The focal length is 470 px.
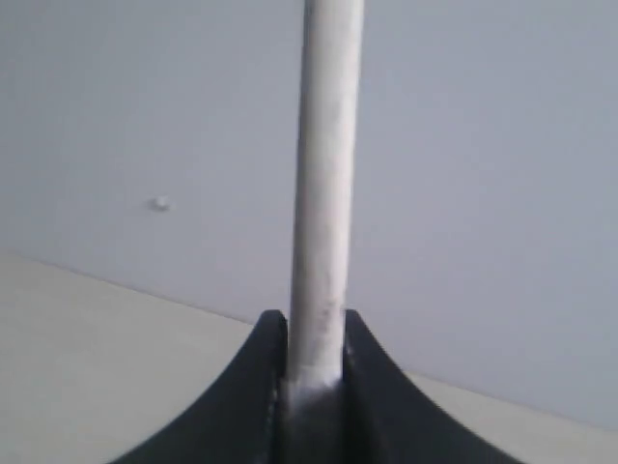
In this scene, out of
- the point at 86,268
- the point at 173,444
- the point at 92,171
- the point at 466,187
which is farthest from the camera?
the point at 86,268

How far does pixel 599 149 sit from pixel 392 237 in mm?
172

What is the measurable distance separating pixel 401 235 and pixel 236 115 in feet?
0.602

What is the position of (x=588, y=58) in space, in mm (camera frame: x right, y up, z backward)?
(186, 103, -319)

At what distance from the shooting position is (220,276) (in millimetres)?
527

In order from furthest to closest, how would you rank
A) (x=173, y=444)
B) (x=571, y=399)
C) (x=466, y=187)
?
(x=571, y=399), (x=466, y=187), (x=173, y=444)

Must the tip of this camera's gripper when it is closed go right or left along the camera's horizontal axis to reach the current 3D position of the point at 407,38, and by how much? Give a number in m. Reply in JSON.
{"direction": "right", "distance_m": 0.073}

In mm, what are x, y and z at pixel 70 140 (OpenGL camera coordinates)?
(-252, 78, -508)

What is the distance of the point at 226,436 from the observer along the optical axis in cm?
6.7

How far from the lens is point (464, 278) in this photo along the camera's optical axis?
1.409ft

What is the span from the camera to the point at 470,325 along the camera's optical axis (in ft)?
1.478

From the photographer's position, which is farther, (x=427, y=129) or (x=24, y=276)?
(x=24, y=276)

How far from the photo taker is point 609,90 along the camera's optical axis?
32.4cm

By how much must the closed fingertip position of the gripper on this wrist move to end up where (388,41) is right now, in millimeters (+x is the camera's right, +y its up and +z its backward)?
(60, 160, -234)

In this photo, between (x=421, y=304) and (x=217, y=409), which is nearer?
(x=217, y=409)

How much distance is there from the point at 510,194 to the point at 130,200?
37.9 centimetres

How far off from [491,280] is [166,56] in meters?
0.348

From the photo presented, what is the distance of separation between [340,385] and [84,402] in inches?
16.49

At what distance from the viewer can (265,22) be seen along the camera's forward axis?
377 mm

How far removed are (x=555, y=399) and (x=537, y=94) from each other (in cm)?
29.9

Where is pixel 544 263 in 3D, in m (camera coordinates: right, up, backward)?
(0.197, -0.041, -0.399)

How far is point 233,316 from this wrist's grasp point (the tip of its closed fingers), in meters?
0.444

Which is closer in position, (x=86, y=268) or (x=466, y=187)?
(x=466, y=187)

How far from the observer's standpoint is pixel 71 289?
0.565 meters

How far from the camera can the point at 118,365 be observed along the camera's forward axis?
468 mm

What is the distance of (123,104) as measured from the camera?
1.524ft

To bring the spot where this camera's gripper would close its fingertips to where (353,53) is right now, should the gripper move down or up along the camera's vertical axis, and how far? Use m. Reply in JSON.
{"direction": "up", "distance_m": 0.061}
